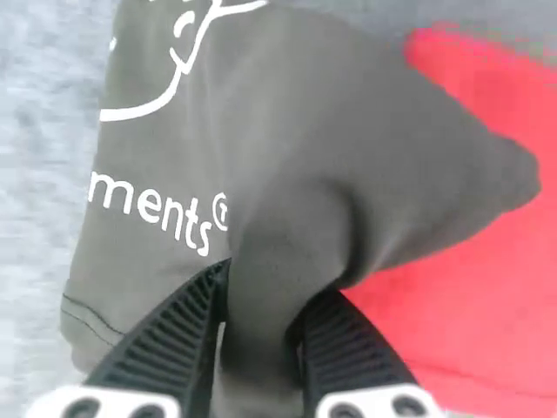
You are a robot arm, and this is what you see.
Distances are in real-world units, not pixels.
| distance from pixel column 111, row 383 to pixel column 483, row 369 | 7.8 in |
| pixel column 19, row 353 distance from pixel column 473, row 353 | 9.6 in |
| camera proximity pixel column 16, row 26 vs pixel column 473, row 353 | pixel column 16, row 26 |
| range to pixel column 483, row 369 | 8.2 in |
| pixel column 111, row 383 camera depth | 3.1 in |
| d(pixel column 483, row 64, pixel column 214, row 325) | 6.1 in |
